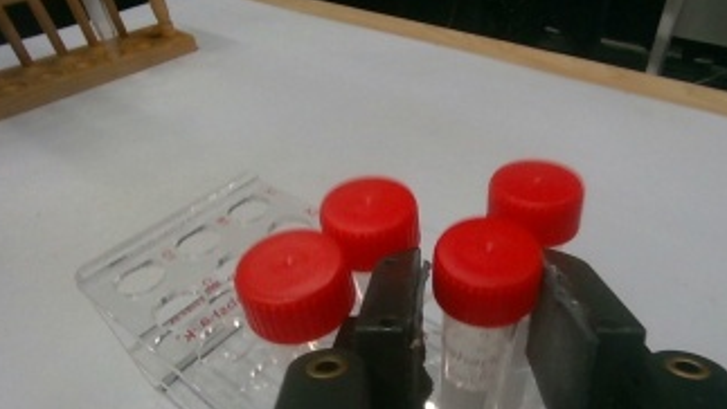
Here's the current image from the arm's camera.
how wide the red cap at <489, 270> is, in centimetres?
Just about 1.8 cm.
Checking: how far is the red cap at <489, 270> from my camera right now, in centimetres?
Somewhere near 8.1 cm.
